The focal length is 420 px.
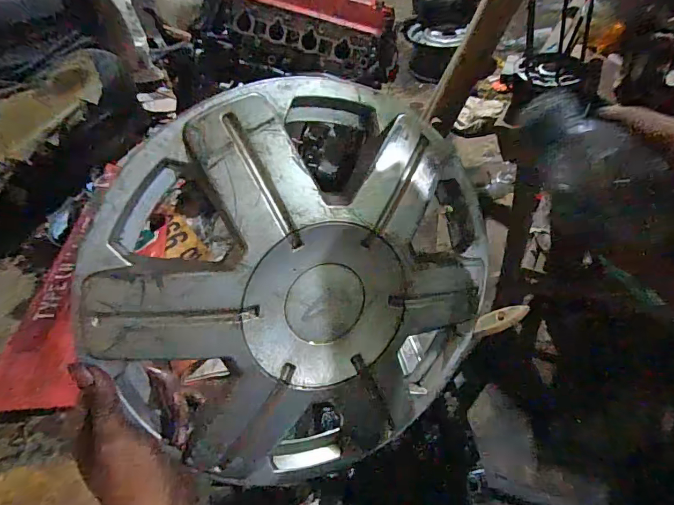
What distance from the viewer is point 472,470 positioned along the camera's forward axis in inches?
30.08

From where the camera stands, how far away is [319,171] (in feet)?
1.08

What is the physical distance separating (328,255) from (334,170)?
0.228ft

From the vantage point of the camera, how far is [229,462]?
1.226 feet

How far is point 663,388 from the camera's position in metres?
0.62

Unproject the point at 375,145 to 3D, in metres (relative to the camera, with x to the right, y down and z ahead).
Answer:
(0.033, -0.090, 0.349)

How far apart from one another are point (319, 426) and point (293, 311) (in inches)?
5.70

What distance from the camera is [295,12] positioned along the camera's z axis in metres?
1.08

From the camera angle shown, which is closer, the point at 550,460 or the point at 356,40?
the point at 550,460

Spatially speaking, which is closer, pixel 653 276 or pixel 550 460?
pixel 653 276

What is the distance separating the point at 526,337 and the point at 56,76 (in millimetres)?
1483

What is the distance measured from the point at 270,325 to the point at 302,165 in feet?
0.43

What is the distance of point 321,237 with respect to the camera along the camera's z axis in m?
0.34

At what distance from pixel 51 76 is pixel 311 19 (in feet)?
2.68

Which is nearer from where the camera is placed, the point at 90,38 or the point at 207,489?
the point at 207,489

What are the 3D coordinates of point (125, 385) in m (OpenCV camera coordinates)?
(-0.160, 0.101, 0.331)

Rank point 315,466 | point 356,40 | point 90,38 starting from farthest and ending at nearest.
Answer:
1. point 90,38
2. point 356,40
3. point 315,466

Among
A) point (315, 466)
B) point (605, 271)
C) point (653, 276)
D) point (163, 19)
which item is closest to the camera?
point (315, 466)

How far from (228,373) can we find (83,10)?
5.125 ft

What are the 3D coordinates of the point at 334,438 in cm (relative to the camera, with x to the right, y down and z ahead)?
(-0.2, 18.7, 42.9)

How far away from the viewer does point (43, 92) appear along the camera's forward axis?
50.44 inches

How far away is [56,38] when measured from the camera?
1.42 metres

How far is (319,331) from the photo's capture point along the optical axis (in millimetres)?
366
